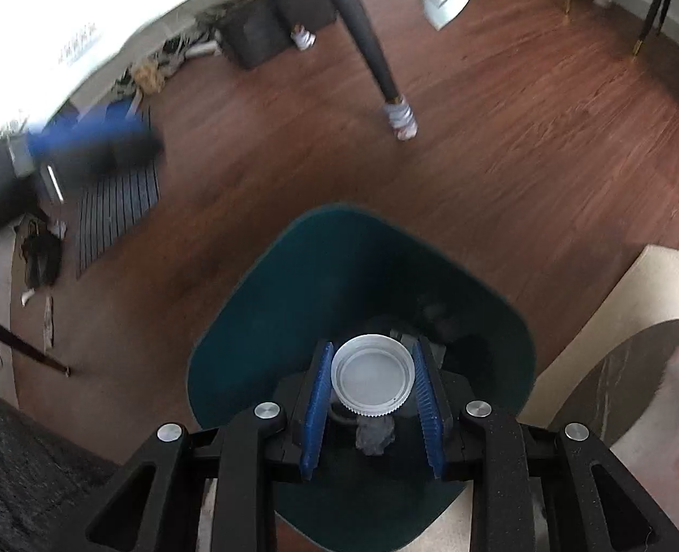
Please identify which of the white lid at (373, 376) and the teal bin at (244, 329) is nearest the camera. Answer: Pretty sure it's the white lid.
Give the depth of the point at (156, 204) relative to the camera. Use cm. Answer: Estimated at 75.9 cm.
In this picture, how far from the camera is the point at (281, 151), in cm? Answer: Somewhere near 69.4 cm.
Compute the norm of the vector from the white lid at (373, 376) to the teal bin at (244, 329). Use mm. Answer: It's about 198 mm.
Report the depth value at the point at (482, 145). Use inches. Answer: It's roughly 22.5 in from the lens.
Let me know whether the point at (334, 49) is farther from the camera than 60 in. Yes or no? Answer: No.
